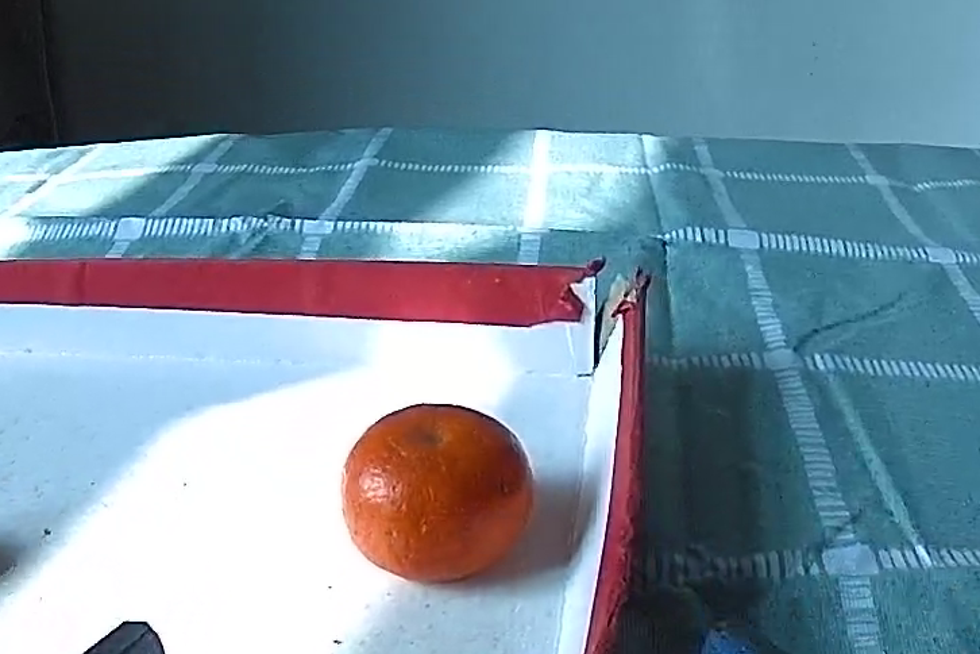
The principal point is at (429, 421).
Relative to the camera, where is the mandarin? Axes are x right, y down, z forward; units are cm.
(0.1, 2.1, 22.1)
